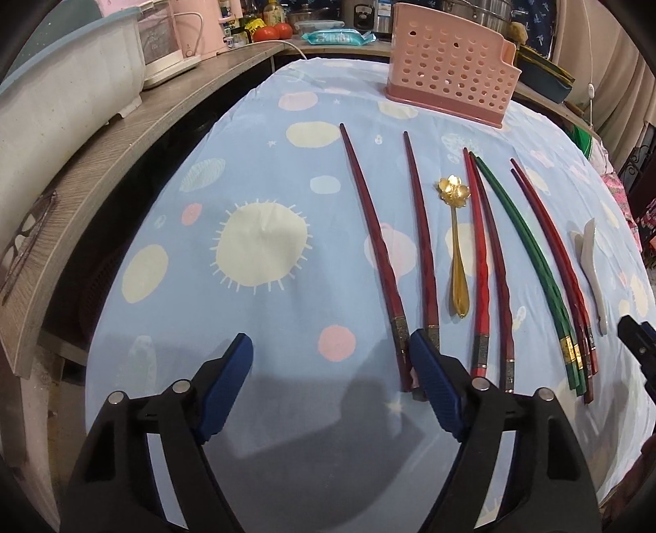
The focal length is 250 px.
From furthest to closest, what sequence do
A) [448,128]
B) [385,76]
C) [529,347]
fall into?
[385,76]
[448,128]
[529,347]

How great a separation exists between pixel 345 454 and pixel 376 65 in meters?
0.577

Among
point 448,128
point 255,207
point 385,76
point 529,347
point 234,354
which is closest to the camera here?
point 234,354

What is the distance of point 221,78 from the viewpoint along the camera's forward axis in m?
0.264

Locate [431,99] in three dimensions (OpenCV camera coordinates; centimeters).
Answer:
(13.5, -22.0, 25.9)

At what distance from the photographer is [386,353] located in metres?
0.120

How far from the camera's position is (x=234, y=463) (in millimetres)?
89

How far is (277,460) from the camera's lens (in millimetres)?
91

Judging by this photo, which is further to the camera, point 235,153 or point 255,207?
point 235,153

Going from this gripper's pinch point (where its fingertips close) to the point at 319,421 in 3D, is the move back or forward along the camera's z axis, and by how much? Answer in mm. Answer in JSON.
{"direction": "back", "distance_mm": 28}

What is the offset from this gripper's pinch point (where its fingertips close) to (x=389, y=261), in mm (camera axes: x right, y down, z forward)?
(36, -37, 16)

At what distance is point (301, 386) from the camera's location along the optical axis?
11.2 centimetres

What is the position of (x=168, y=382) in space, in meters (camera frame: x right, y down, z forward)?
(-0.089, 0.065, 0.108)

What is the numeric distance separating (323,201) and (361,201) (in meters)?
0.026

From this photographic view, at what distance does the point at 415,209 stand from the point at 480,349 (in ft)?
0.344

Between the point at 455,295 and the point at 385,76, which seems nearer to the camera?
the point at 455,295

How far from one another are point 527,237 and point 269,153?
0.229 metres

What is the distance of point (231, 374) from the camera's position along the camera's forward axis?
87mm

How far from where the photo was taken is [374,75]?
33.6 cm

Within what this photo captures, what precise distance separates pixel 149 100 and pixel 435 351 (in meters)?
0.472

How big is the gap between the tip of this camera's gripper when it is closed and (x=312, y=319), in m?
0.011

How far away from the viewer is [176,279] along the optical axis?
14.1 cm

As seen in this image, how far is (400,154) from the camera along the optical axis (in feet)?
0.672

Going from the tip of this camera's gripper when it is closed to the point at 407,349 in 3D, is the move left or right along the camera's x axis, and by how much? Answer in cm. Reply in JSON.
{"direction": "right", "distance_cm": 4.0}

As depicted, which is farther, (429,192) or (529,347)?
(429,192)

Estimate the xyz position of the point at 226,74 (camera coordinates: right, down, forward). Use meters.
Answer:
(-0.153, -0.287, 0.273)

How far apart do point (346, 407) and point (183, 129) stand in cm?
34.4
